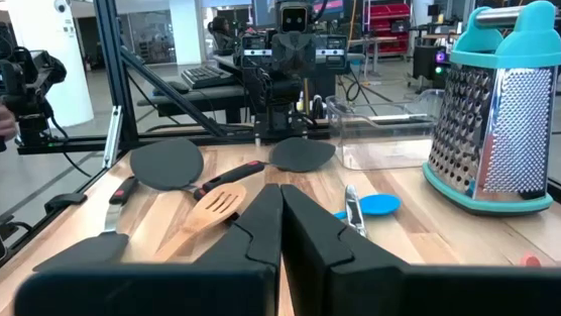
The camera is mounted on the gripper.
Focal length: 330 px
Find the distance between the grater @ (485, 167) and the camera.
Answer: 407 millimeters
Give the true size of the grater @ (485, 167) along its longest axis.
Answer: 256 millimeters
